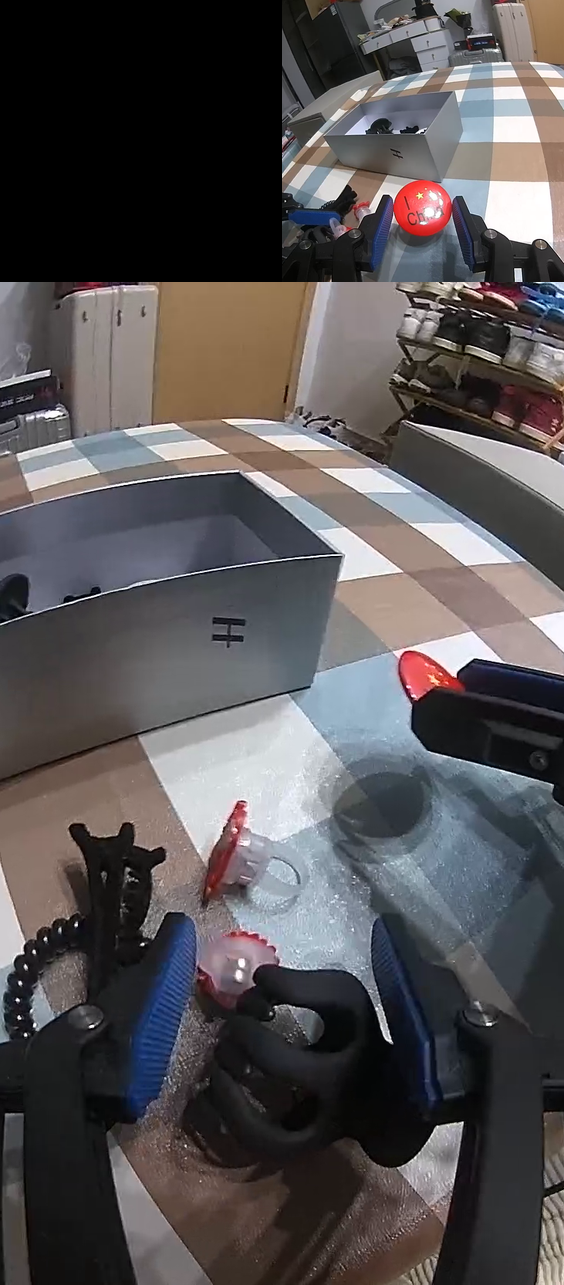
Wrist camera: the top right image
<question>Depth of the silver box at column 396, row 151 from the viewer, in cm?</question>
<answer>17.7</answer>
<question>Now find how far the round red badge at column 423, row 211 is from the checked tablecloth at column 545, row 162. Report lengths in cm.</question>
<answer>14.4</answer>
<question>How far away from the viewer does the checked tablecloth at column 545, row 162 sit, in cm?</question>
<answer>15.5</answer>
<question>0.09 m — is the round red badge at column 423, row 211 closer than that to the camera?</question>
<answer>No</answer>
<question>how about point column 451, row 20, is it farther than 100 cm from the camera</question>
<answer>Yes</answer>
